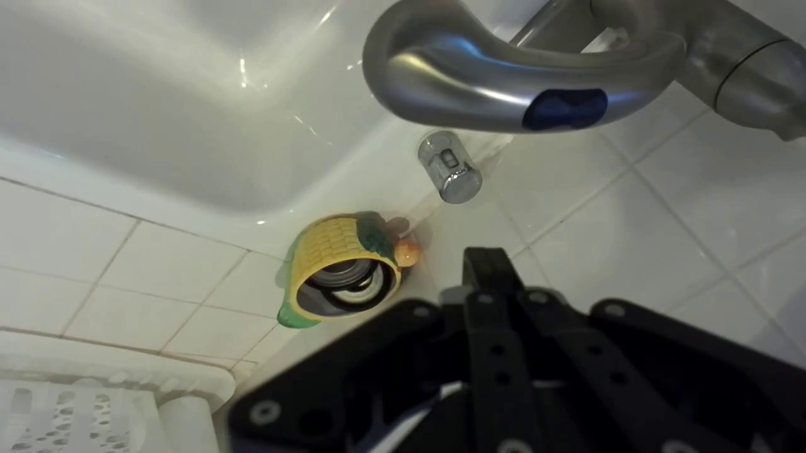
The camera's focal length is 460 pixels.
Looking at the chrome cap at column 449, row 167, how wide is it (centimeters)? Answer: Approximately 4.0 centimeters
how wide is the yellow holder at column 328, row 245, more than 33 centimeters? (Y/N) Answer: N
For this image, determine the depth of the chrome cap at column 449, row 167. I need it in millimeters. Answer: Approximately 413 millimeters
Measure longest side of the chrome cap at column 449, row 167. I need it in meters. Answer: Approximately 0.073 meters
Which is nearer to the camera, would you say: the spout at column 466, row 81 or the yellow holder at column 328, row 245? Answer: The spout
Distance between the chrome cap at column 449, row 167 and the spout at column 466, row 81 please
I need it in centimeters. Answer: Approximately 23.7 centimeters
